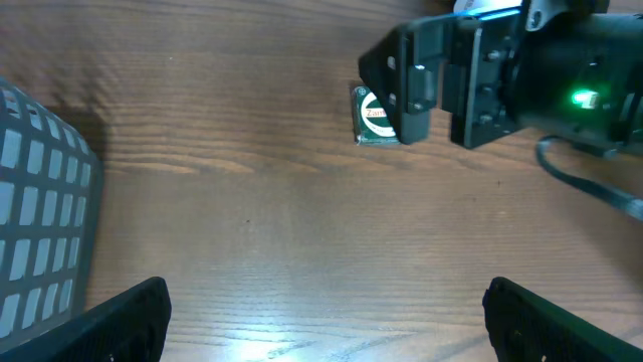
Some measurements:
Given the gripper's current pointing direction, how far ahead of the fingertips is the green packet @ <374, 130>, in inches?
11.1

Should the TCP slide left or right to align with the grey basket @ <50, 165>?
left

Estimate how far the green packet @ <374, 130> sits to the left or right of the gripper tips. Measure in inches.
2.2 to the right

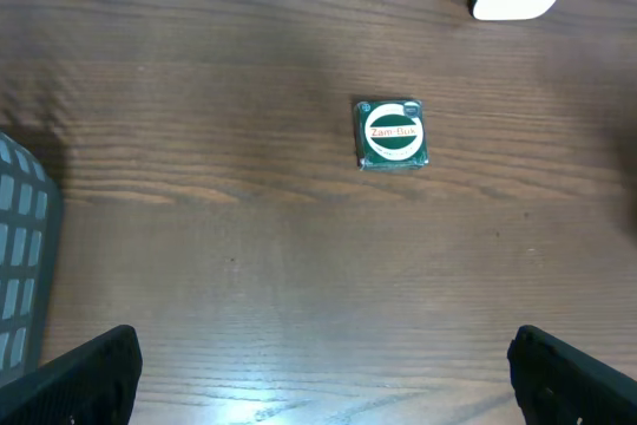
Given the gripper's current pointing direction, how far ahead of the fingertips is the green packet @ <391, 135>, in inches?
11.3

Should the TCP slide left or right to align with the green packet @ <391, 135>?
right

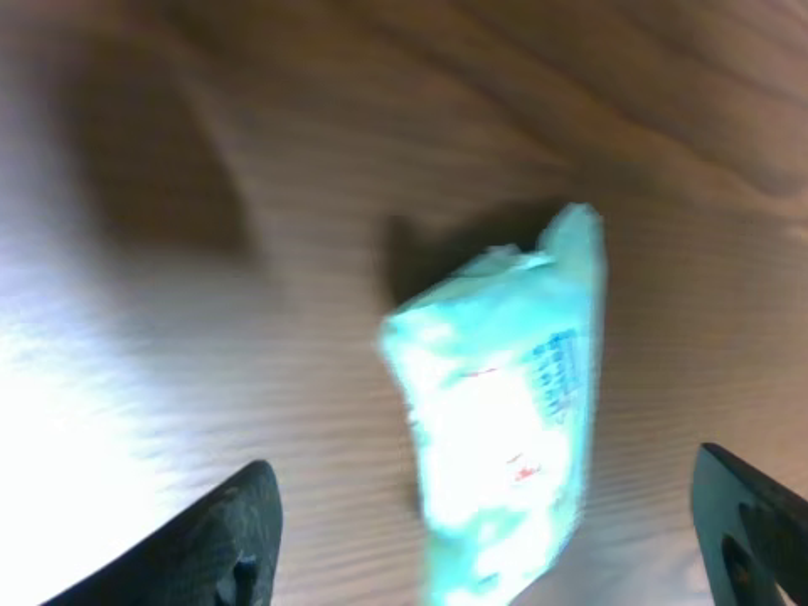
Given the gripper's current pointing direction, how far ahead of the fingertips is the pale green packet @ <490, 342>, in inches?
1.9

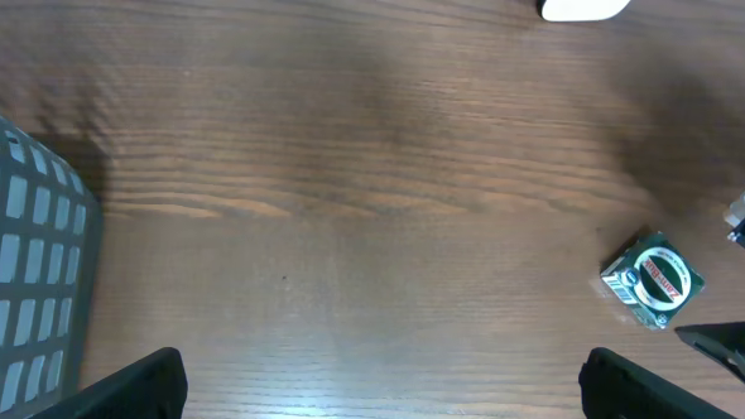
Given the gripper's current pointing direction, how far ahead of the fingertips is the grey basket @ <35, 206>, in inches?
6.2

